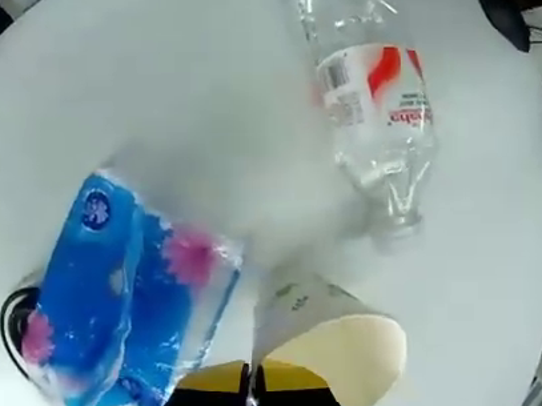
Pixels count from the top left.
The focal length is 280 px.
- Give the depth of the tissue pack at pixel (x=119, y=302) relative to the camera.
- roughly 0.12 m
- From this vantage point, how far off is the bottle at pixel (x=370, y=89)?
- roughly 0.12 m
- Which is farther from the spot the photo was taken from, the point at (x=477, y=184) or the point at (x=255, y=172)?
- the point at (x=477, y=184)
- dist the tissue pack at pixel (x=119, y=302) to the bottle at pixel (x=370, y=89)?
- roughly 0.16 m
